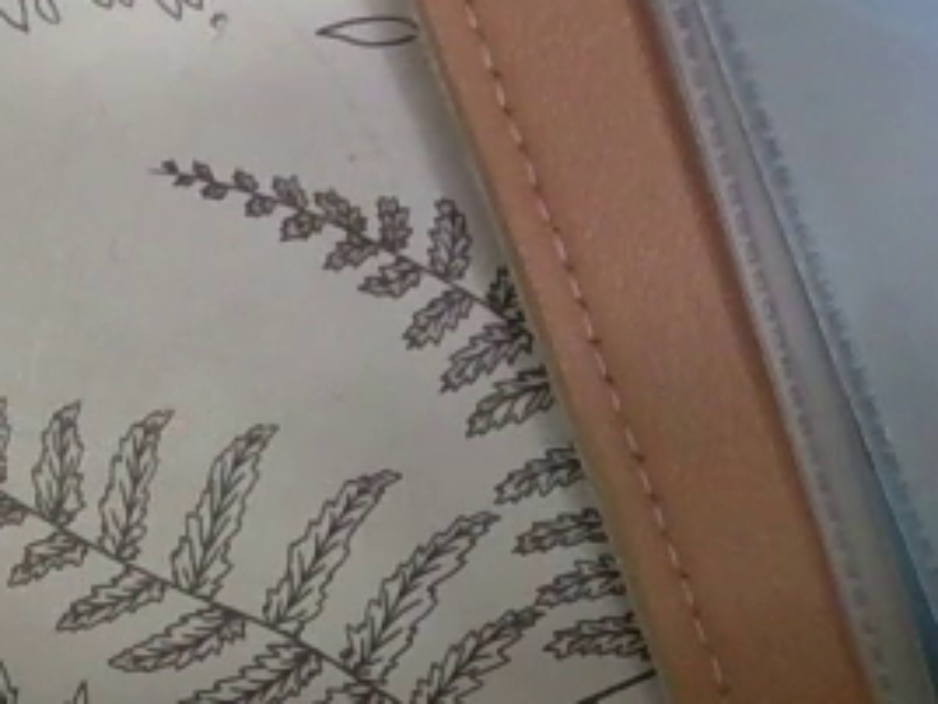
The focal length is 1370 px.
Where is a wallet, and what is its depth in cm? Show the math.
Position in the image: (600, 155)
Edges: (584, 458), (790, 379)
Size in the image = √((790 - 584)² + (458 - 379)²) = 221 px
True size ≈ 1.6 cm
Depth = focal length × true size / size in the image = 1370 × 1.6 / 221 = 9.9 cm
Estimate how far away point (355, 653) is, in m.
0.10
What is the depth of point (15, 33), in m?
0.11
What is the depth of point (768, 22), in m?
0.10
